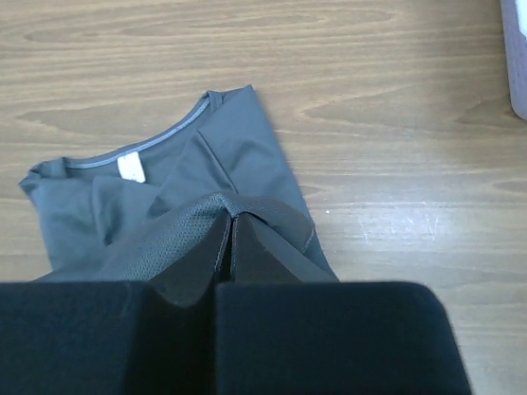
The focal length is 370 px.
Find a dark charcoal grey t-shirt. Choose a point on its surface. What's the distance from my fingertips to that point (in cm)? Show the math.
Where the fingertips would meet: pixel (232, 219), depth ~ 14.9 cm
Dark charcoal grey t-shirt: pixel (122, 212), depth ~ 34.3 cm
Ahead = object depth - fingertip depth = 34.3 - 14.9 = 19.4 cm
Right of the fingertips ~ -11.0 cm
Down from the fingertips ~ 2.0 cm
Total distance = sqrt(ahead**2 + right**2 + down**2) = sqrt(19.4**2 + (-11.0)**2 + 2.0**2) = 22.4 cm
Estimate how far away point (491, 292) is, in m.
0.296
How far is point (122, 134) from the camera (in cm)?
36.7
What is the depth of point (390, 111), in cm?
33.5
